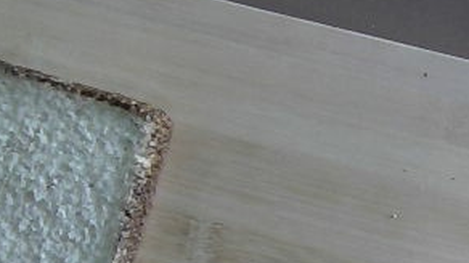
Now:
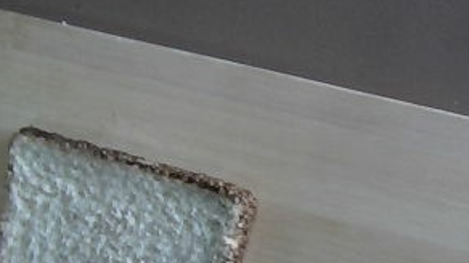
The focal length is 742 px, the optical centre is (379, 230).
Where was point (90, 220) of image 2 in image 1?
[3, 138]
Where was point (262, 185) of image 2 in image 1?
[178, 106]
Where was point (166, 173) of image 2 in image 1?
[78, 92]
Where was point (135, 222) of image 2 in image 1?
[48, 140]
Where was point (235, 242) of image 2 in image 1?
[147, 161]
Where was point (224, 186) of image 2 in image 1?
[136, 105]
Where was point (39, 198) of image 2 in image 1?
out of view
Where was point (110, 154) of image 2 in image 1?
[21, 72]
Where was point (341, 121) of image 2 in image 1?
[256, 41]
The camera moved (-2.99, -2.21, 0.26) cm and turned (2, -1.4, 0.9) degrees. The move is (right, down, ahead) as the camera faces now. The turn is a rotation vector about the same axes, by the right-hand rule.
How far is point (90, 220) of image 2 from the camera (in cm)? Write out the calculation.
Match in image 1: (3, 138)
Lens distortion: small
With the camera's turn undone = (3, 138) rotated by (-2, 1.4, -0.9) degrees = (26, 171)
Disparity in x = 26 - 90 = -64 px
Pixels from centre = 26 - 379 = -353 px
Depth = (focal length * move right - pixels from centre * move ahead) / disparity = (742 * (-2.99) - (-353) * 0.26) / (-64) = (-2218.58 - (-91.78)) / (-64) = -2126.8 / (-64) = 33.2 cm
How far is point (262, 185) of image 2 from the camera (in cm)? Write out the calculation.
Match in image 1: (178, 106)
Lens distortion: small
With the camera's turn undone = (178, 106) rotated by (-2, 1.4, -0.9) degrees = (197, 136)
Disparity in x = 197 - 262 = -65 px
Pixels from centre = 197 - 379 = -182 px
Depth = (focal length * move right - pixels from centre * move ahead) / disparity = (742 * (-2.99) - (-182) * 0.26) / (-65) = (-2218.58 - (-47.32)) / (-65) = -2171.26 / (-65) = 33.4 cm
